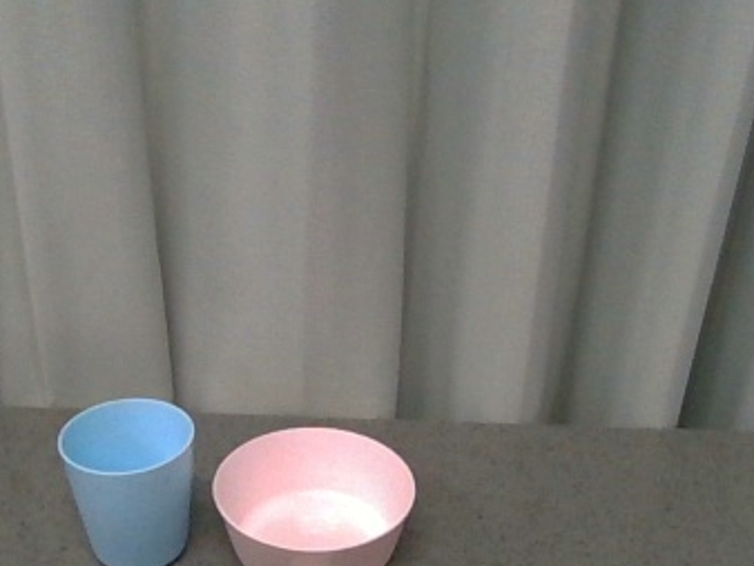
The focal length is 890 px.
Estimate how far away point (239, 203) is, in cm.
60.1
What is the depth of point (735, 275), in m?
0.646
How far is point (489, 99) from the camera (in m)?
0.564
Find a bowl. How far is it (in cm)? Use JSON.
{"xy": [315, 500], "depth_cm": 58.0}
